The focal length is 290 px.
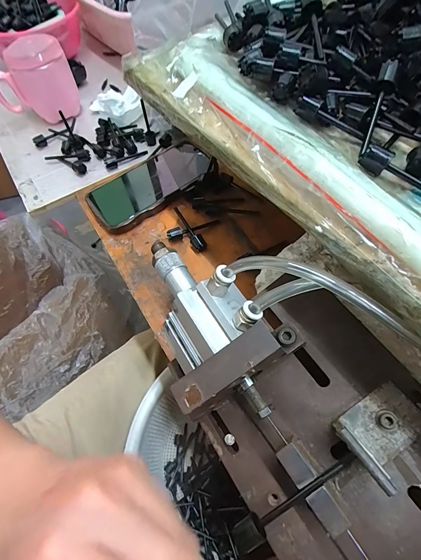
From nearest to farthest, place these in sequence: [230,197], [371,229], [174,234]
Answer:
[371,229] < [174,234] < [230,197]

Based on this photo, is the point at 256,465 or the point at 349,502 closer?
the point at 349,502

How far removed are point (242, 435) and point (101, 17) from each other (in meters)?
0.675

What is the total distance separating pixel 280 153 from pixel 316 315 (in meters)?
0.124

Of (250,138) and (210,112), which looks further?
(210,112)

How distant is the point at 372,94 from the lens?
206 mm

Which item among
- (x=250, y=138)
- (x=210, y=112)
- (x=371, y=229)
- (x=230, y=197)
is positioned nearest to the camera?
(x=371, y=229)

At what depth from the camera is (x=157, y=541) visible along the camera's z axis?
11.4 cm

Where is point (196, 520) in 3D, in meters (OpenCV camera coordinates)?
(-0.021, 0.356, 0.426)

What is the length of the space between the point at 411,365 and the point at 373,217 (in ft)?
0.424

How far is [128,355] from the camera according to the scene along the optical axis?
46.2 cm

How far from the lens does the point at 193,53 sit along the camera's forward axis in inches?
10.07

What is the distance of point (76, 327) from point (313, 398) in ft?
1.632

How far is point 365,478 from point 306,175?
19.9cm

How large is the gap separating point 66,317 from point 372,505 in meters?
0.555

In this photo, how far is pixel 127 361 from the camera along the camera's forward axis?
45.4 cm

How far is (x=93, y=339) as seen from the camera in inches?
23.81

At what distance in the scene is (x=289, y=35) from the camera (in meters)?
0.241

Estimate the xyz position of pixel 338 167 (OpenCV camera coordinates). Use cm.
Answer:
(7.4, -6.5, 17.2)

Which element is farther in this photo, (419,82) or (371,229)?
(419,82)

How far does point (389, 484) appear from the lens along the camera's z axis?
0.149m

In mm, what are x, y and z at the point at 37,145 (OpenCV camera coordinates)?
(-264, -204, 443)

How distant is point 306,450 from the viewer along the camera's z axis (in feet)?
0.676
